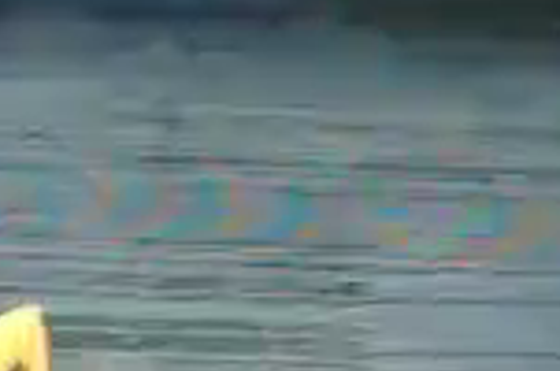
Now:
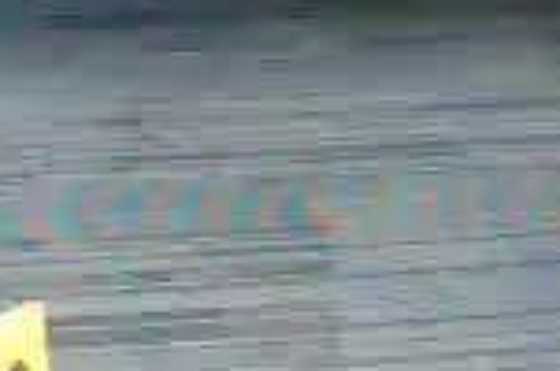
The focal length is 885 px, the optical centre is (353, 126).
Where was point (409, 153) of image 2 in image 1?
[449, 178]
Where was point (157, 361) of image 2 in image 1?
out of view
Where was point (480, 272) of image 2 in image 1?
[511, 309]
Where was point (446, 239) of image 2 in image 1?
[480, 271]
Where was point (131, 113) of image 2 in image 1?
[174, 111]
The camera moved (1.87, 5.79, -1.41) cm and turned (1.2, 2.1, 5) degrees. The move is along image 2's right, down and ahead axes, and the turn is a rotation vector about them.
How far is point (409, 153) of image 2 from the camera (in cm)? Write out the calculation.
Match in image 1: (449, 178)
Lens distortion: small
Corrected for the turn = (449, 178) rotated by (-1.2, -2.1, -5) degrees = (421, 189)
Disparity in y = 189 - 153 = 36 px
Pixels from centre = 189 - 126 = 63 px
Depth = (focal length × move down - pixels from centre × move ahead) / disparity = (885 × 5.79 - 63 × (-1.41)) / 36 = (5124.15 - (-88.83)) / 36 = 5212.98 / 36 = 144.8 cm
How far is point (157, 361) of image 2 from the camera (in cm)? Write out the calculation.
Match in image 1: out of view, so can't triangulate
Depth by eye ≈ 115.3 cm
